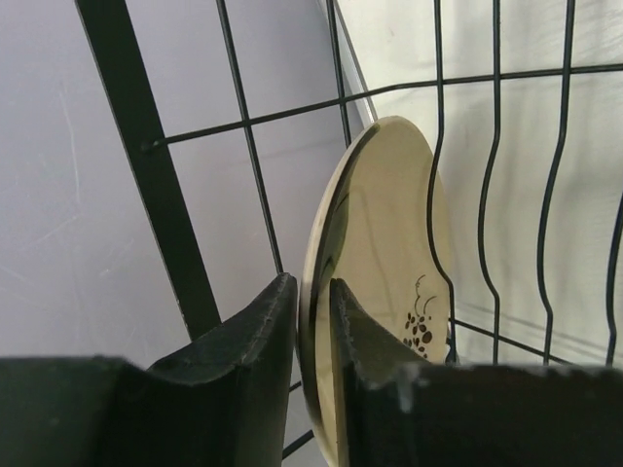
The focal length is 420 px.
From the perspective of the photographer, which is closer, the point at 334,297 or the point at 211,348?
the point at 211,348

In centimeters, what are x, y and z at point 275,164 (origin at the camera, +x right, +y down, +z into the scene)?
(-2.1, -4.1, 25.4)

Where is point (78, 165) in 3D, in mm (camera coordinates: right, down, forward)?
(-109, -32, 200)

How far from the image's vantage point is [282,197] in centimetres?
25.6

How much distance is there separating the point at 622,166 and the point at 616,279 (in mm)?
49

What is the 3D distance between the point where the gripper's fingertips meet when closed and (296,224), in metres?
0.114

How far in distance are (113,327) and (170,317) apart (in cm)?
2.7

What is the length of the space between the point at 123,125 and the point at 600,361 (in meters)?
0.224

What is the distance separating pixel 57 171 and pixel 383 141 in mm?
148

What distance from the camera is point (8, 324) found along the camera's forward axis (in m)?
0.178

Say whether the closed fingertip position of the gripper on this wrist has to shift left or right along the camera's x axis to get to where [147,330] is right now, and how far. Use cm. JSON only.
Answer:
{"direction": "left", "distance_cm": 8.0}

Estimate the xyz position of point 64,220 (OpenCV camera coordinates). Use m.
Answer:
(-0.112, -0.006, 0.194)

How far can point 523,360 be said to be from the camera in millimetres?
223

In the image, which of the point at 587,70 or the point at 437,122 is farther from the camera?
the point at 437,122

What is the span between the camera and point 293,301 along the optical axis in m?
0.129

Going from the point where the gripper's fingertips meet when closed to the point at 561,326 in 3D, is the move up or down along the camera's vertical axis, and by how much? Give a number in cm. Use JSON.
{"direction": "down", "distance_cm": 2.6}

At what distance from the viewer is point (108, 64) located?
0.447ft

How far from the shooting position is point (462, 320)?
0.248 m

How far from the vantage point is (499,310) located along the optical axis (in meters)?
0.225

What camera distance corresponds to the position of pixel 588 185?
0.170m

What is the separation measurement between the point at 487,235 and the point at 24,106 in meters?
0.230

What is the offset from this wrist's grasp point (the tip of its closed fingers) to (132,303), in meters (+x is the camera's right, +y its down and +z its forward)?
(-0.086, 0.015, 0.056)

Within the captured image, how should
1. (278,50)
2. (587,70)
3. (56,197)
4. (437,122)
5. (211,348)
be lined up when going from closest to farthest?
(211,348) → (587,70) → (56,197) → (437,122) → (278,50)

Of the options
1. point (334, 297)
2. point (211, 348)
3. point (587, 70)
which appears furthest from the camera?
point (587, 70)

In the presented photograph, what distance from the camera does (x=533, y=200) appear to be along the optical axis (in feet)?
0.627

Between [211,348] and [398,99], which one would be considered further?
[398,99]

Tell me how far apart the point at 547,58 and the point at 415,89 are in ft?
0.226
